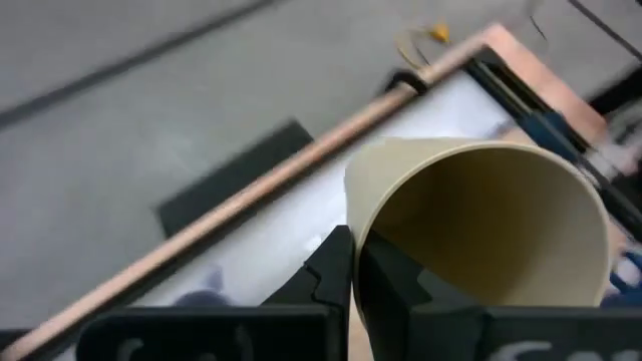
<question>By what amount is the surface at 388,109 deeper than the surface at 267,262, in inches?</question>
<answer>4.5 inches</answer>
<question>So how far away from us is the surface at 232,46 in this picture, in inches?</question>
<answer>70.1 inches</answer>
<question>From where this photo was taken, how far away is the surface at 45,209, in inches?</question>
<answer>52.3 inches</answer>
<question>Please tell me whether the surface at 326,285 or the surface at 250,283 is farther from the camera.</question>
<answer>The surface at 250,283</answer>
